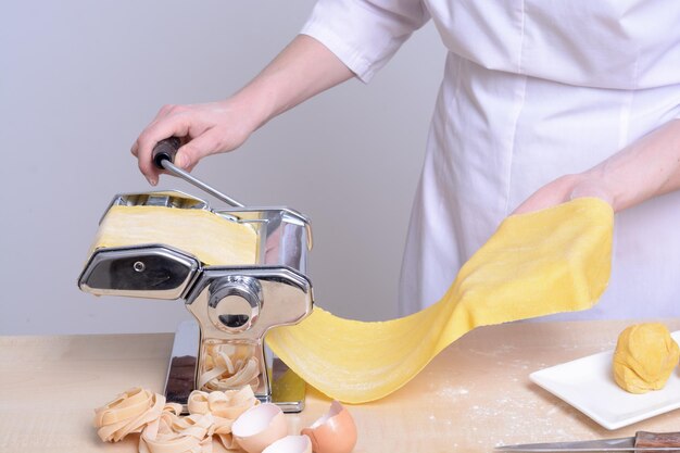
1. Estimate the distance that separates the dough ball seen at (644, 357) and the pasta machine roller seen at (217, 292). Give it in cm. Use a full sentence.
A straight line from the dough ball seen at (644, 357) to the pasta machine roller seen at (217, 292) would be 36.4 centimeters long.
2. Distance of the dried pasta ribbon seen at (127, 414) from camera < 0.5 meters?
no
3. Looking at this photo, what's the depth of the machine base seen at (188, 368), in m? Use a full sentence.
The camera sees the machine base seen at (188, 368) at a depth of 1.359 meters.
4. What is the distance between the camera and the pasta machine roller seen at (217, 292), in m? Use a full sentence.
The pasta machine roller seen at (217, 292) has a depth from the camera of 1.258 meters.
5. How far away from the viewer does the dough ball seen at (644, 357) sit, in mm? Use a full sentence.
From the lens, the dough ball seen at (644, 357) is about 1271 millimeters away.
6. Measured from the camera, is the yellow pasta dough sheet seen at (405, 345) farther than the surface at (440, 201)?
no
